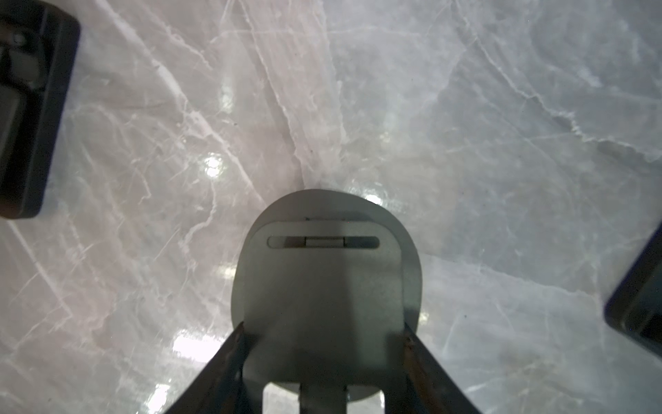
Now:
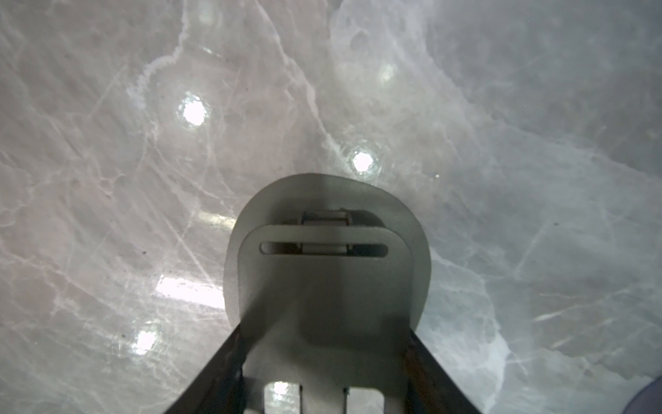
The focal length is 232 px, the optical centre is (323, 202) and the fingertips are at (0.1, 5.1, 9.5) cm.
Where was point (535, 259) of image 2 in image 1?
[456, 343]
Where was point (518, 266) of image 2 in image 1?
[444, 348]
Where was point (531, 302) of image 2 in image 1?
[460, 376]
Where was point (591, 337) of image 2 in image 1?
[515, 405]
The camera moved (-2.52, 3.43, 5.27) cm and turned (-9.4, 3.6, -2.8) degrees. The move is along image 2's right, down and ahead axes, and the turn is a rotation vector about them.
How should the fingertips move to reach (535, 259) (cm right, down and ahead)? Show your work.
Same point in image 1: (456, 343)
Lens distortion: small
With the camera's turn undone = (456, 343) rotated by (9.4, -3.6, 2.8) degrees = (422, 297)
Shift in x = 422 - 535 = -113 px
Pixels from centre = 422 - 323 = 99 px
Depth = (focal length * move right - pixels from centre * move ahead) / shift = (232 * (-2.52) - 99 * 5.27) / (-113) = (-584.64 - 521.73) / (-113) = -1106.37 / (-113) = 9.8 cm
Right of the camera = (x - centre x) * depth / focal length = (535 - 323) * 9.8 / 232 = 9.0 cm
Down from the camera = (y - centre y) * depth / focal length = (259 - 202) * 9.8 / 232 = 2.4 cm
Offset = (right, down, depth) - fingertips = (9.0, 2.4, 9.8) - (0.1, 5.1, 9.5) = (8.9, -2.7, 0.3) cm
Is that point where the fingertips would close? no
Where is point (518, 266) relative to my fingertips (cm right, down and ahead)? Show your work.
Same point in image 1: (444, 348)
Lens distortion: small
With the camera's turn undone = (444, 348) rotated by (9.4, -3.6, 2.8) degrees = (411, 301)
Shift in x = 411 - 518 = -107 px
Pixels from centre = 411 - 323 = 88 px
Depth = (focal length * move right - pixels from centre * move ahead) / shift = (232 * (-2.52) - 88 * 5.27) / (-107) = (-584.64 - 463.76) / (-107) = -1048.4 / (-107) = 9.8 cm
Right of the camera: about 8.3 cm
Down from the camera: about 2.5 cm
Offset = (right, down, depth) - fingertips = (8.3, 2.5, 9.8) - (0.1, 5.1, 9.5) = (8.2, -2.6, 0.3) cm
Is that point where the fingertips would close? no
